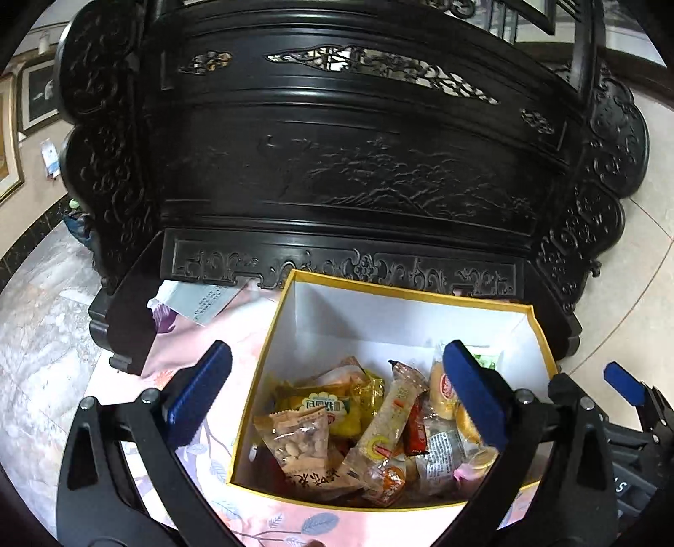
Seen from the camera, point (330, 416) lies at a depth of 19.5 cm.
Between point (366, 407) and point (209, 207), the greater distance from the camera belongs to point (209, 207).
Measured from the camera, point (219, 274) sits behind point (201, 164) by 6.7 cm.
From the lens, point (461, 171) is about 29.2 cm away.
